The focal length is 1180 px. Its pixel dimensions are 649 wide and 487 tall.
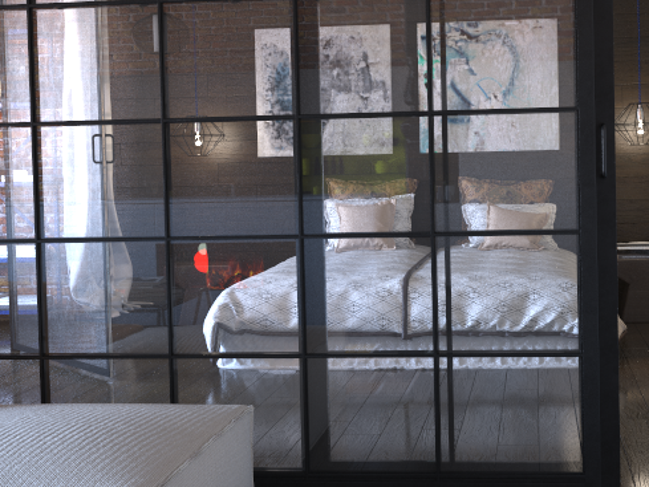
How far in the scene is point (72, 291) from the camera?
12.6ft

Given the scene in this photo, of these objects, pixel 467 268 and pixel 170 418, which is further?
pixel 467 268

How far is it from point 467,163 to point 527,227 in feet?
0.88

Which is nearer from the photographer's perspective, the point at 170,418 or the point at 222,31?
the point at 170,418

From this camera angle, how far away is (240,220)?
3736mm

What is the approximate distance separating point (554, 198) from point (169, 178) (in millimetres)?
1212

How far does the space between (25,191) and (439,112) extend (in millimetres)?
1359

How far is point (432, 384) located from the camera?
12.0 ft

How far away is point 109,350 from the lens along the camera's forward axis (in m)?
3.84

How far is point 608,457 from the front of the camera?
3.62 metres

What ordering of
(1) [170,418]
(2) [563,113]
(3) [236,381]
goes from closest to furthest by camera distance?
(1) [170,418] → (2) [563,113] → (3) [236,381]

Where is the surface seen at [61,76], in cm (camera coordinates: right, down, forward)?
(-84, -53, 381)

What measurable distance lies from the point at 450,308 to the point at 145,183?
105cm

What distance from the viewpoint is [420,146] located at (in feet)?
11.9

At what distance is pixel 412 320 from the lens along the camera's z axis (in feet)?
12.0

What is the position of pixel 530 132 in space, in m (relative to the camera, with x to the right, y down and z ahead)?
(0.63, -0.34, 3.56)

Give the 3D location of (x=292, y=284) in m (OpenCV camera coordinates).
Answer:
(-0.10, 0.13, 3.72)

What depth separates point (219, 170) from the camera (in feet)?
12.3

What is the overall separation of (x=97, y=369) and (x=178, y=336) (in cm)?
29

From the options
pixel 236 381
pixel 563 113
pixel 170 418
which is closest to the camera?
pixel 170 418

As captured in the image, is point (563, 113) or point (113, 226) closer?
point (563, 113)

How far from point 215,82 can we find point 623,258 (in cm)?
424

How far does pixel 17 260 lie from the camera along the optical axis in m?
3.88
